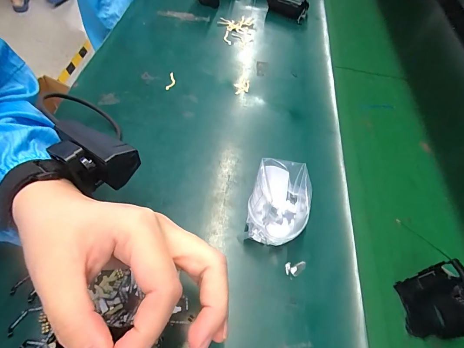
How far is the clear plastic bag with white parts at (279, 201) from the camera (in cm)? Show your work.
Endpoints: (293, 161), (269, 245)
Actual span: about 8.2 cm
Span in pixels = sqrt((293 - 269)^2 + (245 - 161)^2) = 87 px
Focal length: about 290 px
Depth = focal length * actual span / span in pixels = 290 * 8.2 / 87 = 27.3 cm
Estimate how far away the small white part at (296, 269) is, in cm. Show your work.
Endpoints: (284, 267), (305, 267)
Actual span: about 1.9 cm
Span in pixels = 305 - 284 = 21 px
Depth = focal length * actual span / span in pixels = 290 * 1.9 / 21 = 26.2 cm
